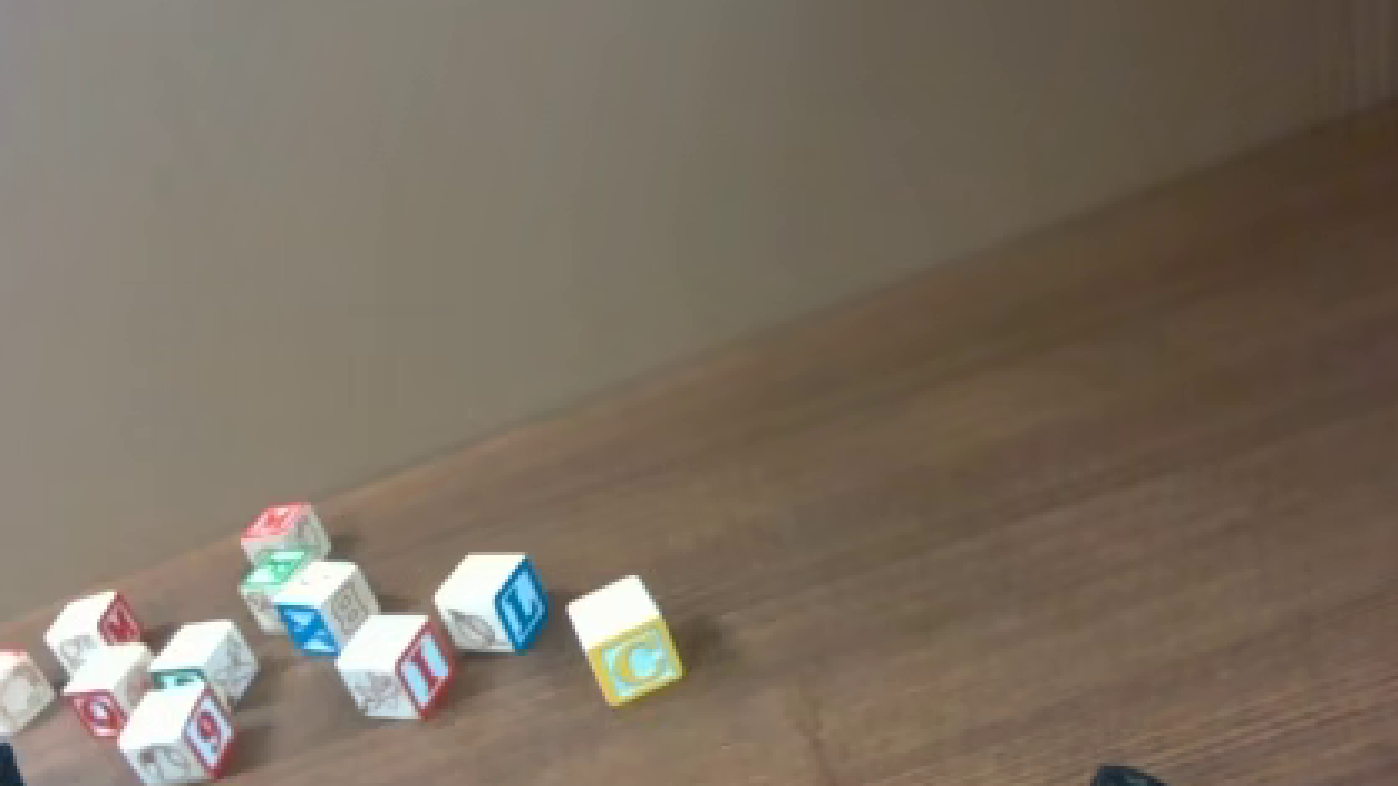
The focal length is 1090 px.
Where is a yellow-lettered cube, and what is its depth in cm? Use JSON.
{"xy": [623, 637], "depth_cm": 38.2}
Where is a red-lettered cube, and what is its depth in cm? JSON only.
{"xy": [105, 690], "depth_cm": 48.4}
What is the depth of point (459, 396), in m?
0.64
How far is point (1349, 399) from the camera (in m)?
0.39
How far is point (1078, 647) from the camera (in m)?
0.34
